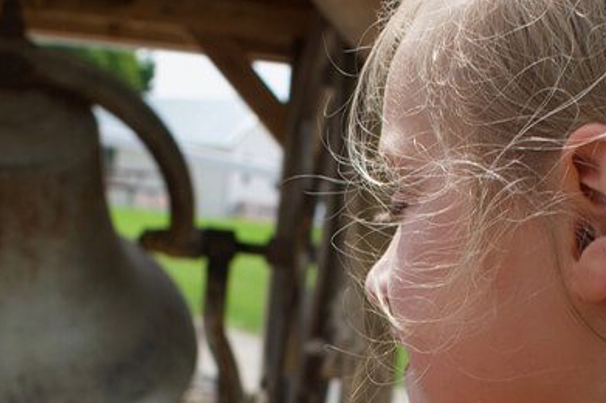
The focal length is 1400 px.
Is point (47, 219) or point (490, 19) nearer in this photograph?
point (490, 19)

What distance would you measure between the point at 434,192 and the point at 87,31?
134 inches

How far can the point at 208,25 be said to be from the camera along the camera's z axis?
3656mm

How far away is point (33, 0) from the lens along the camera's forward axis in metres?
3.55

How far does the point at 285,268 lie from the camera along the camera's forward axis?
357 cm

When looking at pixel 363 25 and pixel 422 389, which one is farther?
pixel 363 25

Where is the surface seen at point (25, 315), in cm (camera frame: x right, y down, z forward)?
(-54, 22, 272)

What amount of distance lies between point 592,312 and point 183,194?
2123 mm

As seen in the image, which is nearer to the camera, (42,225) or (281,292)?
(42,225)

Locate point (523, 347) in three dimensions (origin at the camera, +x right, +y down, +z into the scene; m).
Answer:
(0.13, 0.09, 0.82)

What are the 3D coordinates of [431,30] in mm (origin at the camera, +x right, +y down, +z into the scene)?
(81, -108, 888)

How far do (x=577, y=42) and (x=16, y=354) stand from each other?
2070mm

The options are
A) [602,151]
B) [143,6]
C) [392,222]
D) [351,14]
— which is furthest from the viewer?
[143,6]

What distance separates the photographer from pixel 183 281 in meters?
11.9

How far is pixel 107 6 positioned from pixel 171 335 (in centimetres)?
104

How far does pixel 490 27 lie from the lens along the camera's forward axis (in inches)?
32.7

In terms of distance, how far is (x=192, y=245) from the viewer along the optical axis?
9.70 ft

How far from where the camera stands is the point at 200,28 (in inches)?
145

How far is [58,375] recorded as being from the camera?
269cm

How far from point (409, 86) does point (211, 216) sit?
1985 cm

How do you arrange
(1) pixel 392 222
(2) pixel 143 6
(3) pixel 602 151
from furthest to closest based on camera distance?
(2) pixel 143 6
(1) pixel 392 222
(3) pixel 602 151

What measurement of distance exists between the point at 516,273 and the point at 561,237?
0.04 m

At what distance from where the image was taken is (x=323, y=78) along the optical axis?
356cm
